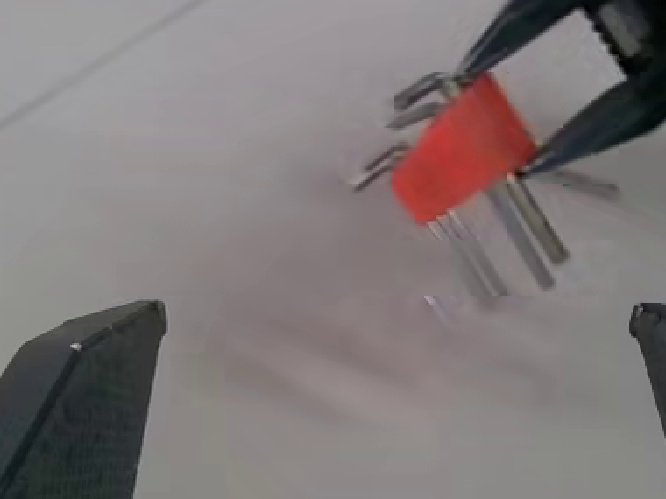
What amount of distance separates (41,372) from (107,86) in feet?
0.869

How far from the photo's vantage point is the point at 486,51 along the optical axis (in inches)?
7.65

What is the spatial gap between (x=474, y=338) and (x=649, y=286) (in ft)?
0.255

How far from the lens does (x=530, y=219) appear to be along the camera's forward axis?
215 millimetres

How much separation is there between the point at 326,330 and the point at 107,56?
0.598ft

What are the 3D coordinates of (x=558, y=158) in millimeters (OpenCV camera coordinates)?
(63, -25, 194)

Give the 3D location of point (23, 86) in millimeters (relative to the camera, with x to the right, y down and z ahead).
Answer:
(-135, -71, 304)

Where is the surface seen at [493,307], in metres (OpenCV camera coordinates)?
(0.057, 0.021, 0.246)

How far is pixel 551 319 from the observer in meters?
0.245

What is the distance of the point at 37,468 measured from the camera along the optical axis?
0.063 m

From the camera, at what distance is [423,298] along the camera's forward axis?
0.808ft

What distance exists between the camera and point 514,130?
0.625ft

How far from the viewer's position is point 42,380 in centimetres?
6.9

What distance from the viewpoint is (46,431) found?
0.064m

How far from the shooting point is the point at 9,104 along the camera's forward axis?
0.965ft

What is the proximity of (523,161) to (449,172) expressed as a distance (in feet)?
0.069
